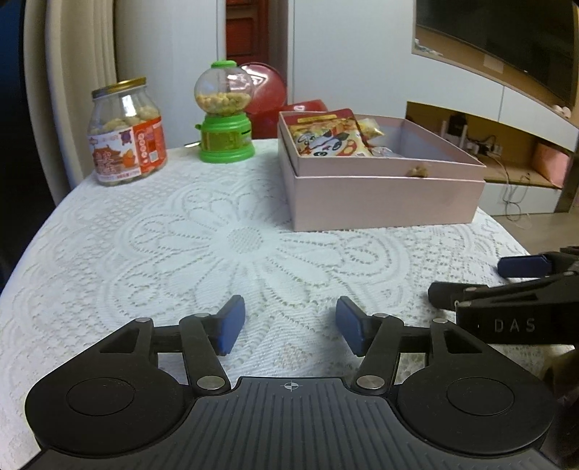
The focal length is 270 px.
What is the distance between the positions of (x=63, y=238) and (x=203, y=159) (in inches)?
8.98

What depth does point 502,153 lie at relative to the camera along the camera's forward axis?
1359 millimetres

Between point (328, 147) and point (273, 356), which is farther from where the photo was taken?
point (328, 147)

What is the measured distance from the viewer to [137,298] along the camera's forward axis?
16.6 centimetres

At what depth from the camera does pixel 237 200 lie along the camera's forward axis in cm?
27.6

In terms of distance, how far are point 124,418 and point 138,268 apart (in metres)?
0.17

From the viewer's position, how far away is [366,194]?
8.55 inches

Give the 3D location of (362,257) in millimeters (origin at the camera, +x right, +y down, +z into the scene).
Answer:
(56, 14, 206)

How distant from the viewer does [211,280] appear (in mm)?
185

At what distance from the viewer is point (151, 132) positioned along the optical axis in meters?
0.32

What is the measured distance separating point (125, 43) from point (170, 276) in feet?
2.48

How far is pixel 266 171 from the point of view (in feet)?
1.11

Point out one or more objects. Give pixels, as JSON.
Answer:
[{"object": "white lace tablecloth", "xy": [181, 235]}, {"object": "clear globe", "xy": [224, 112]}]

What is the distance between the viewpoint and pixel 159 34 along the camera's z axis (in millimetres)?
493

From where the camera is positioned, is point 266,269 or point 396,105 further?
point 396,105

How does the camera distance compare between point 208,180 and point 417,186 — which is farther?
point 208,180

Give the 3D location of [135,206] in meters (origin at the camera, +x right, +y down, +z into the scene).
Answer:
(-0.176, -0.037, 0.270)

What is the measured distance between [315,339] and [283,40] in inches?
36.92
